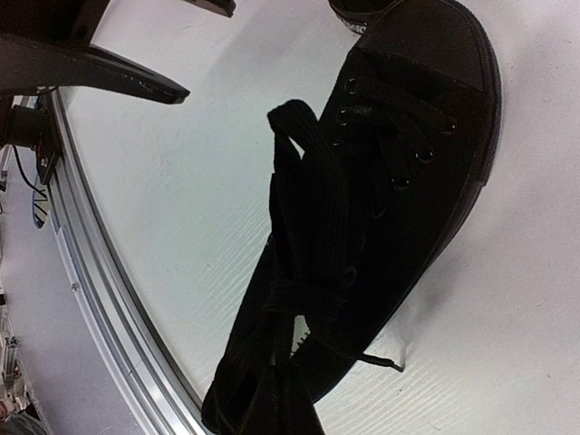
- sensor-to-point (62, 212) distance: 0.34 metres
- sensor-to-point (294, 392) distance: 0.07 metres
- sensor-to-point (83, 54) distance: 0.08 metres
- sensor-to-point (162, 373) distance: 0.23 metres
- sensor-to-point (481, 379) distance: 0.13 metres
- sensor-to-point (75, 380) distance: 0.32 metres
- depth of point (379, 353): 0.16 metres
